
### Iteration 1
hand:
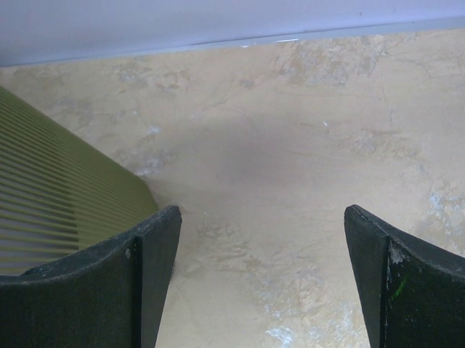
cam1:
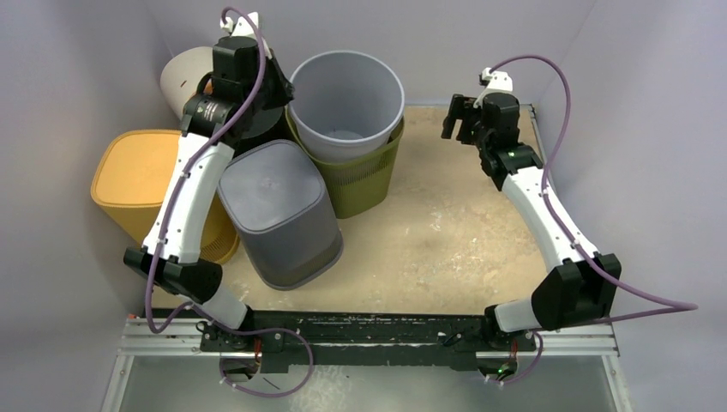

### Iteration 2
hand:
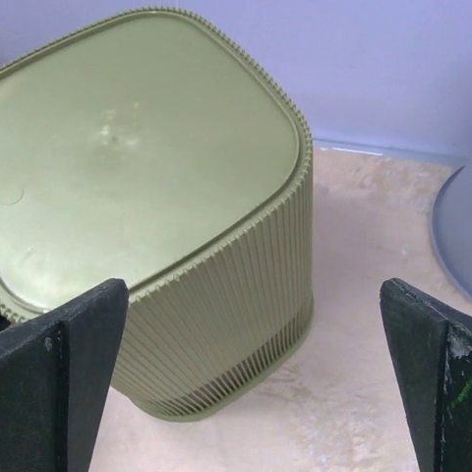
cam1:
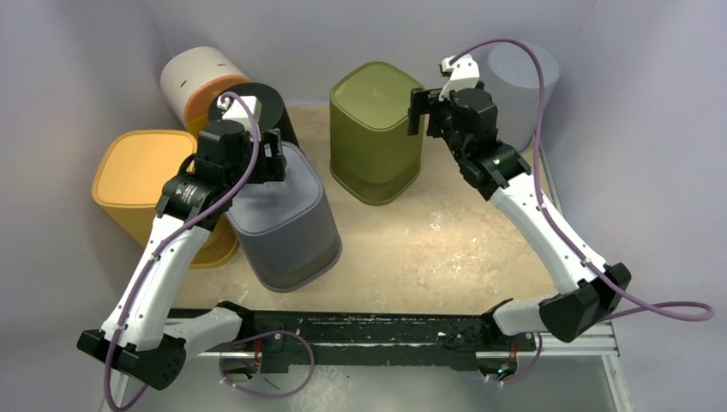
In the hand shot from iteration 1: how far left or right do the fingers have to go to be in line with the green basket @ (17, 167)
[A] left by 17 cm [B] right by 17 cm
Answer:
[A] left by 17 cm
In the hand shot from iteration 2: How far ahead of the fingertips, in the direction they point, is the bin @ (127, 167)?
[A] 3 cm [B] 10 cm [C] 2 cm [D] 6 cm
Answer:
[B] 10 cm
